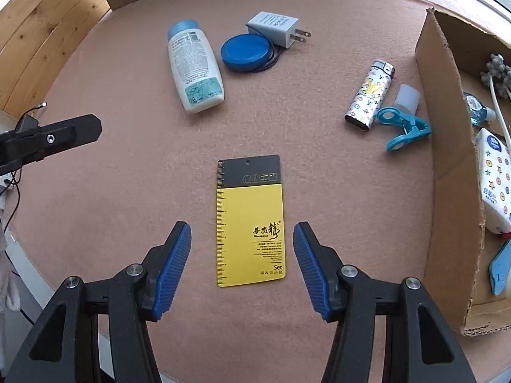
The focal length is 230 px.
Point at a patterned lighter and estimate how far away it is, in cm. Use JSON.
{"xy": [367, 101], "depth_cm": 15.9}
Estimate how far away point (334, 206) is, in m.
0.151
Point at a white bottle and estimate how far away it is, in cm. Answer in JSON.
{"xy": [194, 66], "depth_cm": 19.8}
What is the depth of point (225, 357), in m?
0.129
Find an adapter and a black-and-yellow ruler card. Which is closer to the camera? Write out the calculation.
Adapter: pixel (279, 28), depth ≈ 19.1 cm
Black-and-yellow ruler card: pixel (249, 197), depth ≈ 16.8 cm
Depths: 16.8 < 19.1
Answer: black-and-yellow ruler card
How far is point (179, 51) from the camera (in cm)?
21.0
